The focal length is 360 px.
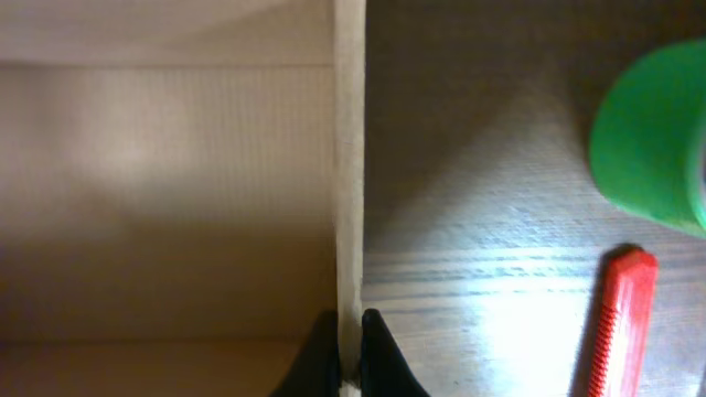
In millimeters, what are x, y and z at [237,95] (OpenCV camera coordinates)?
(-53, -47, 162)

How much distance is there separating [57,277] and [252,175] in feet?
0.362

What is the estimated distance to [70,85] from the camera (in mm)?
158

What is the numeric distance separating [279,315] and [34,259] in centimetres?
12.2

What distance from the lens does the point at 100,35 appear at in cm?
15.0

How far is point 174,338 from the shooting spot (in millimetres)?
185

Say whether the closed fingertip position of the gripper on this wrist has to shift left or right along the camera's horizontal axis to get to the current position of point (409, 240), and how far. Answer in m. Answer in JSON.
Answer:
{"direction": "right", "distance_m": 0.029}

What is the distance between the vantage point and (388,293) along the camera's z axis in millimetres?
191

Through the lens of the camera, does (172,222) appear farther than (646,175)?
Yes

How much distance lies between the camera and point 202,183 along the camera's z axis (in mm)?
170

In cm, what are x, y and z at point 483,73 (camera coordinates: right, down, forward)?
(6.1, -5.9, 16.8)

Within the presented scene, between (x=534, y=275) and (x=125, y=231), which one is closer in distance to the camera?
(x=125, y=231)

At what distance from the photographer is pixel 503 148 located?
0.177 metres

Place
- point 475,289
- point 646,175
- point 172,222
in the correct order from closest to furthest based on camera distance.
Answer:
point 646,175, point 172,222, point 475,289

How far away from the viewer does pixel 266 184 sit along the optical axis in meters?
0.171

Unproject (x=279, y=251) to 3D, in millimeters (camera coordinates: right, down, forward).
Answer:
(-37, 26, 176)

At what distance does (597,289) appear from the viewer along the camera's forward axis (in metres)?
0.202

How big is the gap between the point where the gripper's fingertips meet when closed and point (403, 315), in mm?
108

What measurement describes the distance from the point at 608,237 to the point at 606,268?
19mm

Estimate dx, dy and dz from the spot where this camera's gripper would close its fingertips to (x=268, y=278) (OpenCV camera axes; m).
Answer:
(-0.042, 0.005, 0.083)

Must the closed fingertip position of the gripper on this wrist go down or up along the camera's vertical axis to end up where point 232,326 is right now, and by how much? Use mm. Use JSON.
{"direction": "down", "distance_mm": 32}

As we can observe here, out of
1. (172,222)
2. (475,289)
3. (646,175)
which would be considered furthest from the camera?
(475,289)

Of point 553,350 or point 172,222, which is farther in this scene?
point 553,350

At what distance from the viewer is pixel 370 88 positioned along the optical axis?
165 millimetres

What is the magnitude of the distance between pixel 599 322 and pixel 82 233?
28.4 cm

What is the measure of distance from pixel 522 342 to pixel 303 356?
180mm

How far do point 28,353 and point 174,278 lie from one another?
0.079 m
